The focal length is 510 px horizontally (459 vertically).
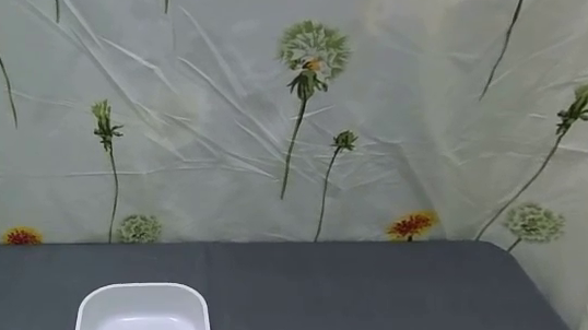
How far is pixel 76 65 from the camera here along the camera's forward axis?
0.617 m

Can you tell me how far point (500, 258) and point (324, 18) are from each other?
0.483 meters

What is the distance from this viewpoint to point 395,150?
77.0 centimetres

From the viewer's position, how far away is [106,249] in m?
0.777

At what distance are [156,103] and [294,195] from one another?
0.260 metres

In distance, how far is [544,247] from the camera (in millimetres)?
878

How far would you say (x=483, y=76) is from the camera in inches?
29.29

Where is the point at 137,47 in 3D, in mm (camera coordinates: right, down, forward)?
(-190, -162, 624)

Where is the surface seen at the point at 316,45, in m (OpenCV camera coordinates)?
(0.021, -0.156, 0.662)

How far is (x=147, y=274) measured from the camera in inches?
29.18

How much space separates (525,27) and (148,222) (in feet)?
1.829

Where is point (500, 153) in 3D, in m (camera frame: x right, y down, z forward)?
(0.282, -0.014, 0.838)

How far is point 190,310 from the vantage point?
2.088 feet

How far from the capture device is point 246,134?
0.726 meters

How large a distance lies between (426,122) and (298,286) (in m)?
0.298

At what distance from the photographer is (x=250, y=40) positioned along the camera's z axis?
65.2 centimetres
